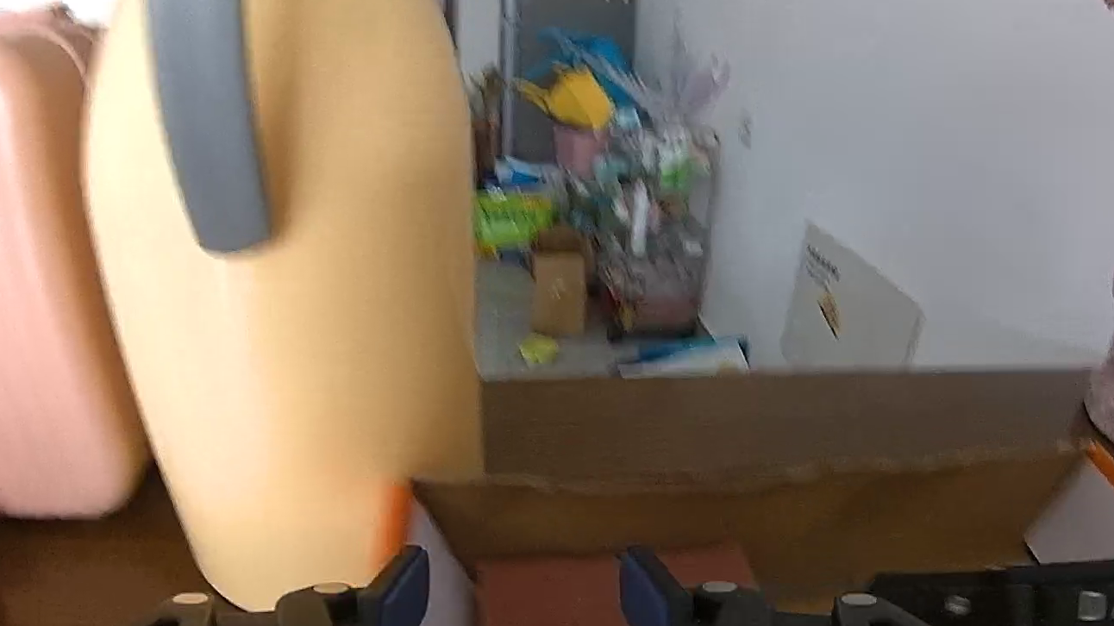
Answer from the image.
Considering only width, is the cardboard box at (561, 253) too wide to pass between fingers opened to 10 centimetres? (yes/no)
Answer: Yes.
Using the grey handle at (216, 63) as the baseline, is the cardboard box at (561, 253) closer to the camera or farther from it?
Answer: Farther.
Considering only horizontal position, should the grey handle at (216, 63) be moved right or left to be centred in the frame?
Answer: Right.
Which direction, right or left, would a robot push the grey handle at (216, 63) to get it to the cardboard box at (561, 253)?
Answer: Right.
